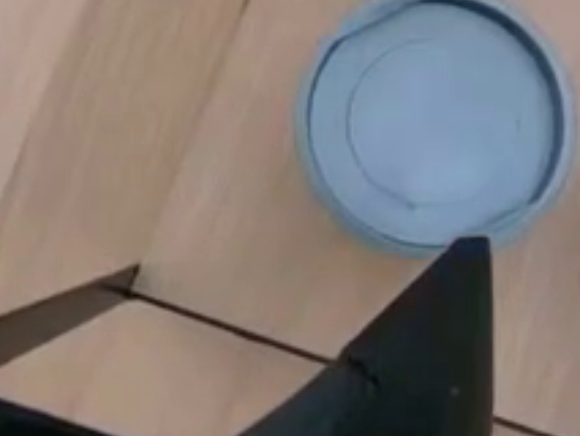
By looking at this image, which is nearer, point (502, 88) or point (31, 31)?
point (502, 88)

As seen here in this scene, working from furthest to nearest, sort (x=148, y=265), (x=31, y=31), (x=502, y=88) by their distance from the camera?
(x=31, y=31), (x=148, y=265), (x=502, y=88)

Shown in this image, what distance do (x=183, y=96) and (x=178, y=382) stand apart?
0.093 m

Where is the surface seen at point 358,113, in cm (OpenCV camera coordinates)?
(1.6, -2.4, 20.4)

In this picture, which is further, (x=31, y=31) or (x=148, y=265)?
(x=31, y=31)

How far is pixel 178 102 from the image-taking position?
1.000 feet

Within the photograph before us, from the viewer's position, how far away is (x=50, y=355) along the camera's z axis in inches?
11.08

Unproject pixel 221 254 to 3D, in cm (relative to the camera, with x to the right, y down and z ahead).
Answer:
(-1.7, 1.0, 25.9)

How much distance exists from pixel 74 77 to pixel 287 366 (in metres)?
0.120

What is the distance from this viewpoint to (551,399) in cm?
25.4

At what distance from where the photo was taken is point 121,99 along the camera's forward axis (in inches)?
12.04

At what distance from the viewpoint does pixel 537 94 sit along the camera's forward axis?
20.3 centimetres

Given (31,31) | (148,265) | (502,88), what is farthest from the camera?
(31,31)

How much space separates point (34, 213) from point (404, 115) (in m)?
0.149

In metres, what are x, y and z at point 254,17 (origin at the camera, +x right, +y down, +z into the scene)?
(-0.009, -0.058, 0.259)

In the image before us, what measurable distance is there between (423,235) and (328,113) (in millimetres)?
36

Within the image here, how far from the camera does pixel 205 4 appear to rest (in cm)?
30.4

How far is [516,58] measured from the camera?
7.97 inches

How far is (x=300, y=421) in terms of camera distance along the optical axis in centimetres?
6.4

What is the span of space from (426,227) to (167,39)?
138 mm

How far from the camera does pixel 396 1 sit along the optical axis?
20.0 cm

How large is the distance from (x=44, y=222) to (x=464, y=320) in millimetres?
246
